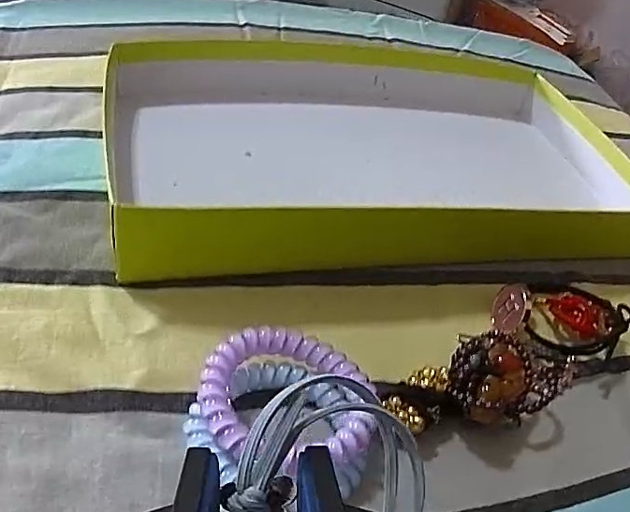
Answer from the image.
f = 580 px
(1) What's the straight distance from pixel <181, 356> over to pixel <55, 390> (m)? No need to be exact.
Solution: 0.04 m.
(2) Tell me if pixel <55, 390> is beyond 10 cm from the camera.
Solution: Yes.
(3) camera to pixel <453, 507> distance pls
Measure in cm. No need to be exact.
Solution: 16 cm.
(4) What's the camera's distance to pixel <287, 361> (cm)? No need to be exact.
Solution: 18 cm.
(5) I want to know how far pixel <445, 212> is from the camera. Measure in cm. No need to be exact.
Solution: 22 cm.
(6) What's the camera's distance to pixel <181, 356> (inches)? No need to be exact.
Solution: 7 in.
